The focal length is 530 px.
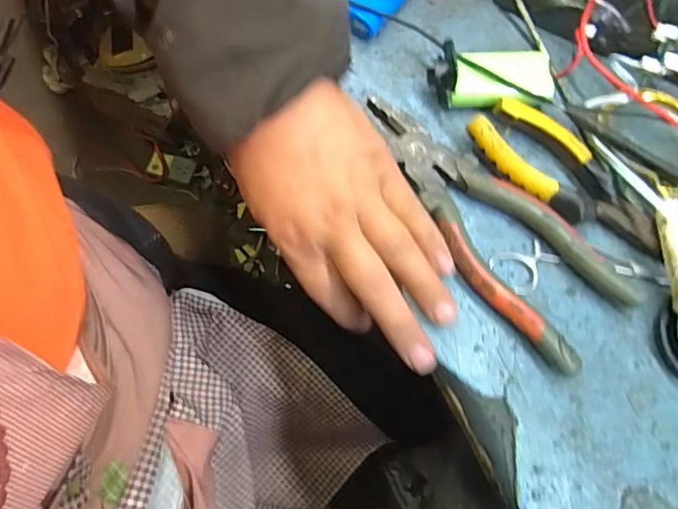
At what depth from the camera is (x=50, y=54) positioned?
3.916 ft

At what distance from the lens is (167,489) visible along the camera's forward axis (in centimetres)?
40.0

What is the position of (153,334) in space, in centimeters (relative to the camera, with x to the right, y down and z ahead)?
(-13.1, 5.5, 36.7)

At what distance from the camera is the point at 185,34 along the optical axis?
0.247 meters

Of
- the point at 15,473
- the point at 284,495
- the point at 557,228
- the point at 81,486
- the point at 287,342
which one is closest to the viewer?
the point at 15,473

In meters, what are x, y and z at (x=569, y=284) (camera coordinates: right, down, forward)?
(0.135, 0.016, 0.325)

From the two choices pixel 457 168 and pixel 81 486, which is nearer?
pixel 81 486

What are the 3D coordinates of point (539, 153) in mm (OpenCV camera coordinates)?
(130, -67, 350)

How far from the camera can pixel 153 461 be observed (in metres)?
0.350

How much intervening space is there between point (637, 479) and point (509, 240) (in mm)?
138

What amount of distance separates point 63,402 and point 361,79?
0.885 ft

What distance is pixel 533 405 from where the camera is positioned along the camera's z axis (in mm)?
302

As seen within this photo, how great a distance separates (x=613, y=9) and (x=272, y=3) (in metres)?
0.252

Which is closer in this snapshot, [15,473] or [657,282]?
[15,473]

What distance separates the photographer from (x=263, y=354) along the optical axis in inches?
20.94

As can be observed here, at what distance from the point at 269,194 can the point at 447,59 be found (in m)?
0.147

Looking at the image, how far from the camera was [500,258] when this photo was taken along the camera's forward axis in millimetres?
321

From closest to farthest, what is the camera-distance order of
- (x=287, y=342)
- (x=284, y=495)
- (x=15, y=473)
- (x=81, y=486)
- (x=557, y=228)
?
(x=15, y=473) → (x=81, y=486) → (x=557, y=228) → (x=287, y=342) → (x=284, y=495)

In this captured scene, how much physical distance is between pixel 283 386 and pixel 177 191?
75.1 cm

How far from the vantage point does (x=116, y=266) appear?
1.232 ft

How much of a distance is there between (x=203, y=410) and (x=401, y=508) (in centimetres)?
72.2

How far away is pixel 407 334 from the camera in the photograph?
297 mm

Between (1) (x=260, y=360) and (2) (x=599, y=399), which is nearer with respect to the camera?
(2) (x=599, y=399)
